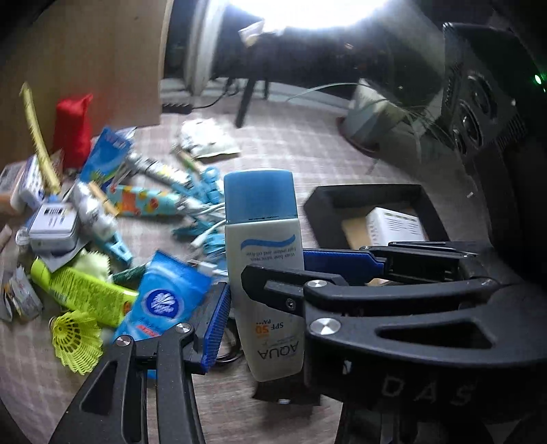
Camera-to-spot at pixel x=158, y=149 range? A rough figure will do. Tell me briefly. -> Somewhere near 26 cm.
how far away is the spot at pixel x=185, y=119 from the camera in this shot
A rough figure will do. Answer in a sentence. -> I'd estimate 31 cm.
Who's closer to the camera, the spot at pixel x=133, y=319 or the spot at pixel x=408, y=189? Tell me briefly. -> Closer: the spot at pixel x=133, y=319
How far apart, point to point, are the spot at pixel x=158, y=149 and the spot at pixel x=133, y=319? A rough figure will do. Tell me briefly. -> Around 23 cm.
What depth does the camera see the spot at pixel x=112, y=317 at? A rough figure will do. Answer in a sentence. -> I'd estimate 14 cm.
